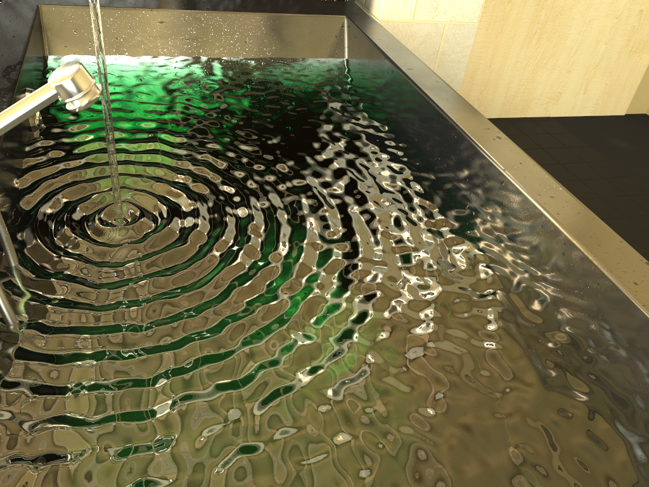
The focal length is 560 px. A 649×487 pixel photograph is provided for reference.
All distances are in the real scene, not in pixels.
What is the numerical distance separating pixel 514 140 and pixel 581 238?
2.19 m

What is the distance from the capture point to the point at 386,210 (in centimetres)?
113

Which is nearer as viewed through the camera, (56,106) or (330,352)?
(330,352)

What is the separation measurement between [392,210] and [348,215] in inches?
3.8

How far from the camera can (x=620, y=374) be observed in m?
0.85

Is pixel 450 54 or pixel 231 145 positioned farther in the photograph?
pixel 450 54

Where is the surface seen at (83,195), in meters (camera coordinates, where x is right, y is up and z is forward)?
(-0.45, 0.07, 1.06)

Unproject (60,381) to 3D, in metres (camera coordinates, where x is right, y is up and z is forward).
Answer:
(-0.34, -0.19, 0.73)

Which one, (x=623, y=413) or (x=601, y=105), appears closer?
(x=623, y=413)

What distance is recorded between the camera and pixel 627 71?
326 cm

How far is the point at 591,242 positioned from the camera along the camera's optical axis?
92 cm

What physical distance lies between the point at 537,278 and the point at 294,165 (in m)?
0.55

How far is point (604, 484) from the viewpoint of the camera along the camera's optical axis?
27.6 inches

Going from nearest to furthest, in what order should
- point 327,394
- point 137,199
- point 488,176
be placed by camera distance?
point 327,394
point 137,199
point 488,176

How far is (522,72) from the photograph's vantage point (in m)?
3.05

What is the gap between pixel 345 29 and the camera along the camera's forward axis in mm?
1789

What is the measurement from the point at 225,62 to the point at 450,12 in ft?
3.79

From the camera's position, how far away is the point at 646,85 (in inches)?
133

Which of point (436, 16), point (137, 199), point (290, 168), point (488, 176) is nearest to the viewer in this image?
point (137, 199)

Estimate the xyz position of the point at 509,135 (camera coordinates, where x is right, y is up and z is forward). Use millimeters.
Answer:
(993, 535, 3021)

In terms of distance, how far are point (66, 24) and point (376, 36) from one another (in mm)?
868

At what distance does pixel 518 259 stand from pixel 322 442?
56 centimetres

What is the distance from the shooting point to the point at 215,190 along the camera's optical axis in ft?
3.66
